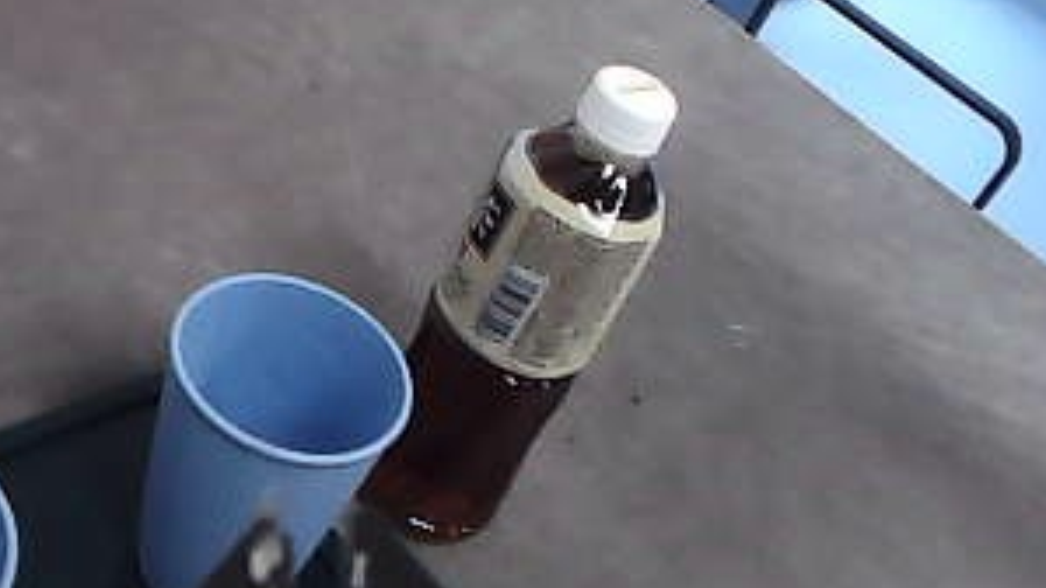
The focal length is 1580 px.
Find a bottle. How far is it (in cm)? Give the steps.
Pixel: (568, 218)
Endpoints: (453, 265), (599, 341)
Span in pixels = sqrt((599 - 453)^2 + (341 - 265)^2) = 165 px
True span ≈ 6.0 cm
Depth = focal length * true span / span in pixels = 1580 * 6.0 / 165 = 57.5 cm
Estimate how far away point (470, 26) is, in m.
0.983
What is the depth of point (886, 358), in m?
0.851
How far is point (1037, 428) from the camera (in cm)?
84.7
